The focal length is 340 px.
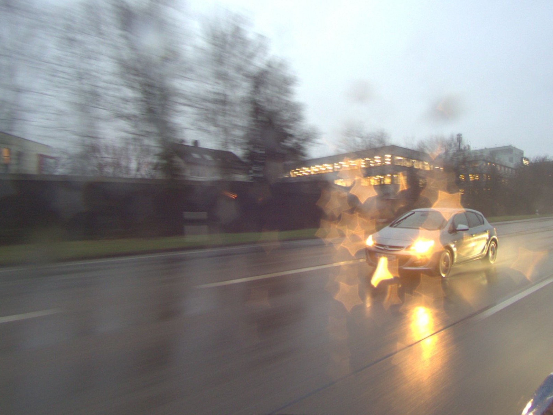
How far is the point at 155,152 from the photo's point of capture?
15670mm

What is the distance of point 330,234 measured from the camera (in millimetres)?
16324

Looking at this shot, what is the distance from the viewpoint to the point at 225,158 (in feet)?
68.5

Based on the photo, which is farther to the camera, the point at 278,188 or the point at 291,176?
the point at 291,176

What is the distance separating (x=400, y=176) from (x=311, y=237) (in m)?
23.3

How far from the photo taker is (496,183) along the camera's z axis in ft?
190

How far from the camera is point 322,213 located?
24214 millimetres

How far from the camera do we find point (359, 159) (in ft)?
108

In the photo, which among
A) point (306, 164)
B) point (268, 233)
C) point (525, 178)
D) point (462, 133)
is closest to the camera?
point (268, 233)

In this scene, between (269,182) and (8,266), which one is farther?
(269,182)

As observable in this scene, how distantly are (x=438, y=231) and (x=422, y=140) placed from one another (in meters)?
44.1

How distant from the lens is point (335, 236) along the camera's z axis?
16.2 m

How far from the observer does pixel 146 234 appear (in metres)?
15.1

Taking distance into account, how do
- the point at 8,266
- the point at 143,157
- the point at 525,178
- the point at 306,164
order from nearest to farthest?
the point at 8,266 < the point at 143,157 < the point at 306,164 < the point at 525,178

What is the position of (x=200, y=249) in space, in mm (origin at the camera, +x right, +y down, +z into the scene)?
(-2475, 1311, 11308)

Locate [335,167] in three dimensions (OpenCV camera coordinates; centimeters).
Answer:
(510, -330, 2925)

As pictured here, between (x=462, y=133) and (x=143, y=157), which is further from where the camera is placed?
(x=462, y=133)

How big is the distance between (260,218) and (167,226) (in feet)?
19.7

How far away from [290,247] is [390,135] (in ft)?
84.0

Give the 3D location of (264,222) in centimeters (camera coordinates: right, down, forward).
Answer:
(-64, 83, 1964)

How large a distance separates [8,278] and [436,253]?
8.64 m

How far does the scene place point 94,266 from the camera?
27.3 ft

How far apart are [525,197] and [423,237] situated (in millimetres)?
62102
